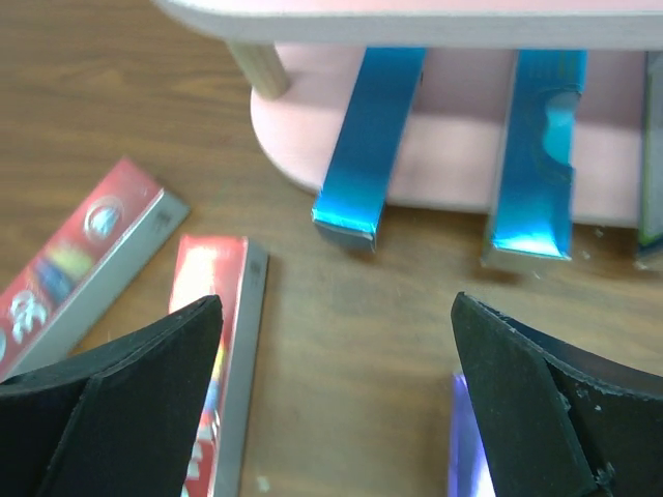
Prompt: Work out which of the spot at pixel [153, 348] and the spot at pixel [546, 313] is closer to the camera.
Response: spot at pixel [153, 348]

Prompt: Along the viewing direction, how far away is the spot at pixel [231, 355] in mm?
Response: 275

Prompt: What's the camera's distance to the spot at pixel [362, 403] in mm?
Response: 290

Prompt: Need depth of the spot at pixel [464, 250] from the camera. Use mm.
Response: 304

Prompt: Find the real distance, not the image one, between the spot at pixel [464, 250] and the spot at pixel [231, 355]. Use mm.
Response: 184

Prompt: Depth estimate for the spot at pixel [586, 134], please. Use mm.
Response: 281

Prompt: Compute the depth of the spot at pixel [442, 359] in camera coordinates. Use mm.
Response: 288

